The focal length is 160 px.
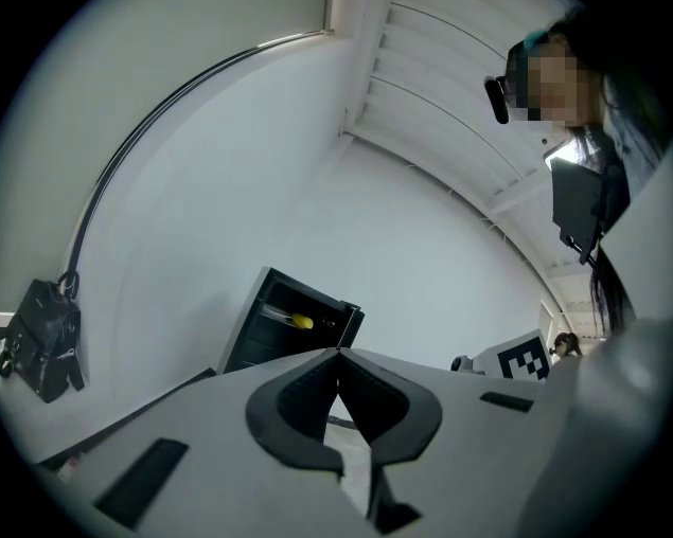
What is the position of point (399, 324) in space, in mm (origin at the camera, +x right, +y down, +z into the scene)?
(541, 484, 1294)

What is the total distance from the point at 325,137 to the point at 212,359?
217.4 centimetres

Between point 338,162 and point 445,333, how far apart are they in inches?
80.54

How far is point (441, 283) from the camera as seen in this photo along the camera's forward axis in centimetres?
141.3

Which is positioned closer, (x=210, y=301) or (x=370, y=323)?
(x=210, y=301)

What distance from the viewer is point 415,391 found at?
5.3 cm

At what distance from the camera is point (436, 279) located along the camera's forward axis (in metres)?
1.411

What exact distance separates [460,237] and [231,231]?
214.3cm

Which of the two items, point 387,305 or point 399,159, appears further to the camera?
point 399,159

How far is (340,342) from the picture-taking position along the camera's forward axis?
1.964 ft

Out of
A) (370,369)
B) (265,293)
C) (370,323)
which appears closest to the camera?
(370,369)

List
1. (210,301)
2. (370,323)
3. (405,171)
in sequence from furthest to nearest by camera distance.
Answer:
1. (405,171)
2. (370,323)
3. (210,301)

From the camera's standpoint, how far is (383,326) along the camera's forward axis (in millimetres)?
1275

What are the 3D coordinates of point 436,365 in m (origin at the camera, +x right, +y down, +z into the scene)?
(0.964, 0.944, 1.265)

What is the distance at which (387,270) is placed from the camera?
1355 millimetres

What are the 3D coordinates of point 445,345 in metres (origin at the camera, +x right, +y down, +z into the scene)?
(1.074, 0.761, 1.310)

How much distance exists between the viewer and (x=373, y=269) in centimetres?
134.0

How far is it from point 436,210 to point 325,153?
135.1 cm

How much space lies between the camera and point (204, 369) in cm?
87.8

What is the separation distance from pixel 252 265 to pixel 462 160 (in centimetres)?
241.9

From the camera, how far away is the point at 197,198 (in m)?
0.470

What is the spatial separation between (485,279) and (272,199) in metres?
2.374

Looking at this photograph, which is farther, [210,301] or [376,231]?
[376,231]
